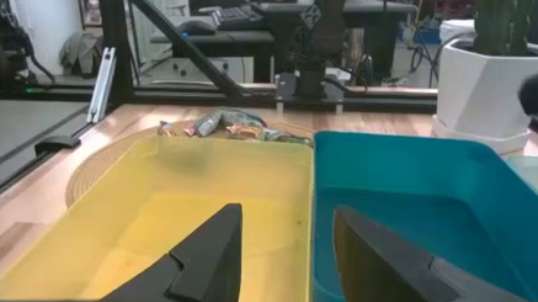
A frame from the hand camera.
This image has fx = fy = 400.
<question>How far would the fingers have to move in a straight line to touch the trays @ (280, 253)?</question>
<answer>Roughly 27.3 centimeters.</answer>
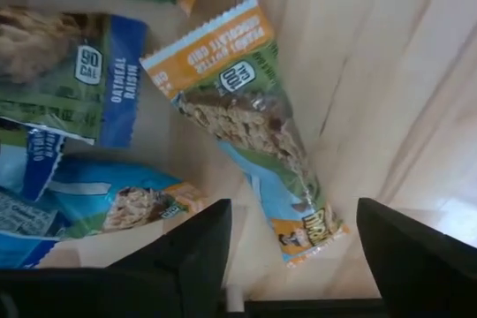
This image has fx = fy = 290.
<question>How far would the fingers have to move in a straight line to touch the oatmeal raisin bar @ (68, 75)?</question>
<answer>Roughly 8.7 centimeters.</answer>
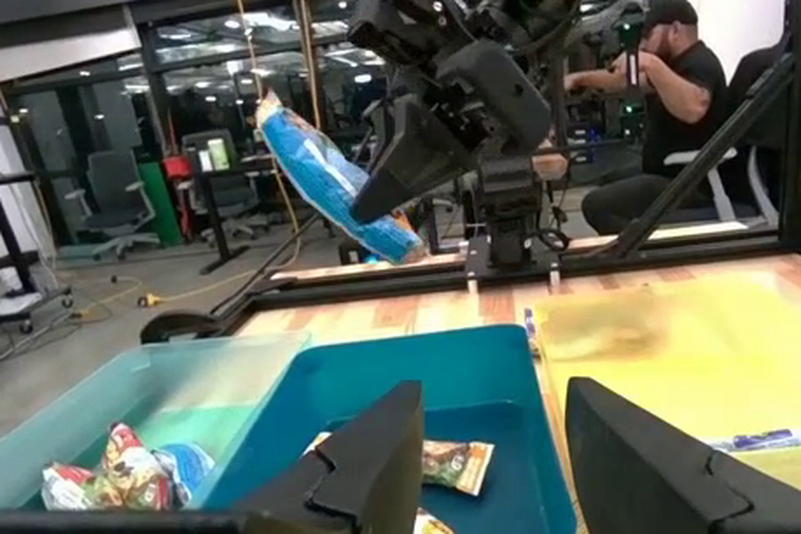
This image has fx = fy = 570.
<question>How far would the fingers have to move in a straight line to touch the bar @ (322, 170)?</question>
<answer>Roughly 26.3 centimeters.</answer>
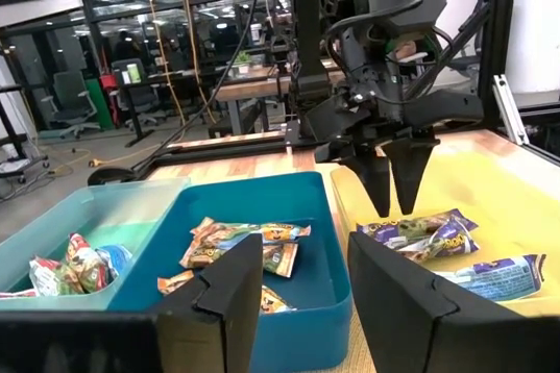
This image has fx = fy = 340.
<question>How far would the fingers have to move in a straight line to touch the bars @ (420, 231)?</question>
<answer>Roughly 28.2 centimeters.</answer>
